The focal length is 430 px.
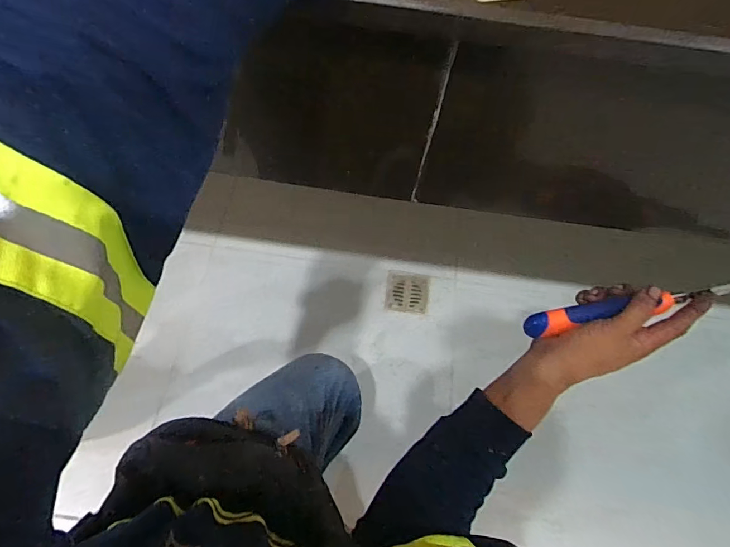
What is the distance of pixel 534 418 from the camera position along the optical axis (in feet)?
1.457

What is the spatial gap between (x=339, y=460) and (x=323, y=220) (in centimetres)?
62.8

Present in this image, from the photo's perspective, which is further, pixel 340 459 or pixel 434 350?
pixel 434 350

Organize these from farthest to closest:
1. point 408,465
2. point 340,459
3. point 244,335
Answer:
point 244,335 → point 340,459 → point 408,465

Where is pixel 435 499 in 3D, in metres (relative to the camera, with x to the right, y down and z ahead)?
(0.077, 0.247, 0.474)

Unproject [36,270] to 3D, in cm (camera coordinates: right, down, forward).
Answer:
(-12.1, -0.1, 16.0)

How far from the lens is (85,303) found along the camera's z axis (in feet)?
0.567

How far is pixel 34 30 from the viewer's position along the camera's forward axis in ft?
0.557

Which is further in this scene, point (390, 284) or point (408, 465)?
point (390, 284)

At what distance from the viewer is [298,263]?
104.3 centimetres

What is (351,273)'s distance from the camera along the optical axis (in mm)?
1050

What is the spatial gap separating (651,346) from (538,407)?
0.125 meters

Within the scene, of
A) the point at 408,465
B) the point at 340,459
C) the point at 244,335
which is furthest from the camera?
the point at 244,335

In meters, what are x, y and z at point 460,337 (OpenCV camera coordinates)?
(0.219, 0.148, 0.998)

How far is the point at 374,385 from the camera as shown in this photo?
963mm

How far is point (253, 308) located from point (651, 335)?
0.787 metres

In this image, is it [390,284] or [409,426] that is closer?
[409,426]

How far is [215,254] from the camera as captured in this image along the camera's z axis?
1.029 m

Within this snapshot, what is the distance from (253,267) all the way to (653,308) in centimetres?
80.8

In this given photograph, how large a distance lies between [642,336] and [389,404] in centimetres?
59.4

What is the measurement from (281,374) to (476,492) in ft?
1.154

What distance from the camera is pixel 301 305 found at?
1012mm

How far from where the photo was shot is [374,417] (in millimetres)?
924
